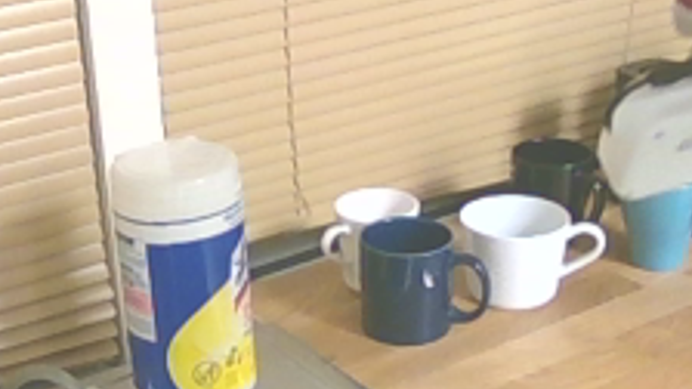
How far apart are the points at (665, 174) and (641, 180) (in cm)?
1.4
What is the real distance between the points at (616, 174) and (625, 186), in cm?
1.1
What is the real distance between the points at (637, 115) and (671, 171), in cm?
5.1
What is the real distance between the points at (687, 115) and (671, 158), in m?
0.04
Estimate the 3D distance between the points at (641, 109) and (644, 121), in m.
0.007
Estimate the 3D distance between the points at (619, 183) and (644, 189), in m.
0.02
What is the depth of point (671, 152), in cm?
66.2
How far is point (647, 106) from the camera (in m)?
0.64
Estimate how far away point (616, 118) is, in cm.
64.9
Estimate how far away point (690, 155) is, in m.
0.67
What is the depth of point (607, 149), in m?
0.68
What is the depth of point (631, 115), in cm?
64.8
